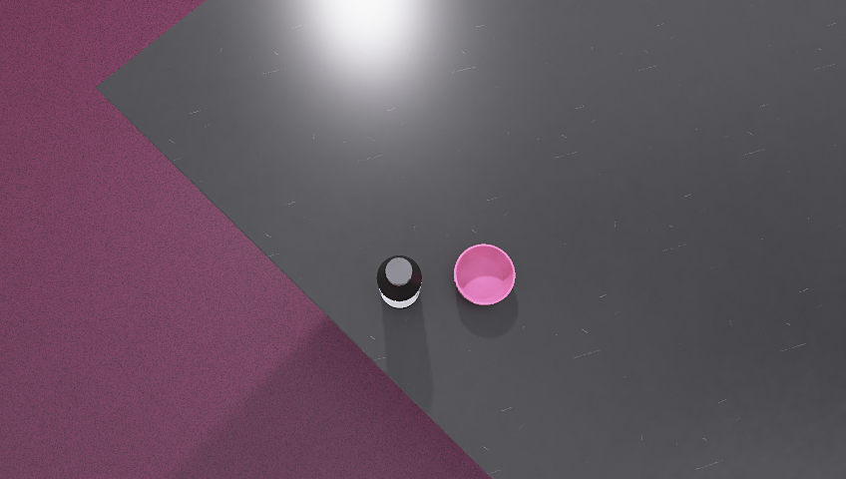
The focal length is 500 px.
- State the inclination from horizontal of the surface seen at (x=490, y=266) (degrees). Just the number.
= 1
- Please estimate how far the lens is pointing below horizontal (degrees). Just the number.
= 76
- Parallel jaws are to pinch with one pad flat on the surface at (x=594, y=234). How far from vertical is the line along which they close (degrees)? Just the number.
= 0
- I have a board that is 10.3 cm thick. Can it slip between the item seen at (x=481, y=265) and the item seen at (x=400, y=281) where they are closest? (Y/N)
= N
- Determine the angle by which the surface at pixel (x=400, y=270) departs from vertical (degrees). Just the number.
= 90
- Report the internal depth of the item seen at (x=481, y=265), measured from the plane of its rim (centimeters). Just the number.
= 3.0
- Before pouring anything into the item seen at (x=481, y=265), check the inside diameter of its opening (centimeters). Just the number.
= 7.8
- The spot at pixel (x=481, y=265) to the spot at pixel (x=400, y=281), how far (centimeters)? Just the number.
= 18.7
